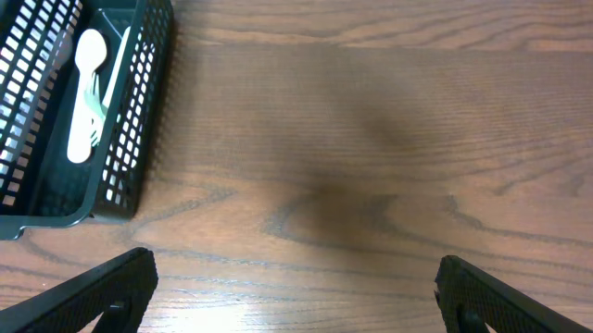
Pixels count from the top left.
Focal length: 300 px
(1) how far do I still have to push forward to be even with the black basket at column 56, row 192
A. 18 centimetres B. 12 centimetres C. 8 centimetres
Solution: A
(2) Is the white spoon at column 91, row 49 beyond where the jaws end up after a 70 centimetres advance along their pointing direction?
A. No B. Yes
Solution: A
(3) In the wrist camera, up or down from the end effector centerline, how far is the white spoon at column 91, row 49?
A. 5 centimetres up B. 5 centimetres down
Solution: A
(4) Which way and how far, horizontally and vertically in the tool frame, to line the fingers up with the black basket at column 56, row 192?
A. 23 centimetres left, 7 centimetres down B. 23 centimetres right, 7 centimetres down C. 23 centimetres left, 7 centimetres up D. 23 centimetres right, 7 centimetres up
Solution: A
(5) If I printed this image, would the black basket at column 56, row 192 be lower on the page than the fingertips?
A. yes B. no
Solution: B
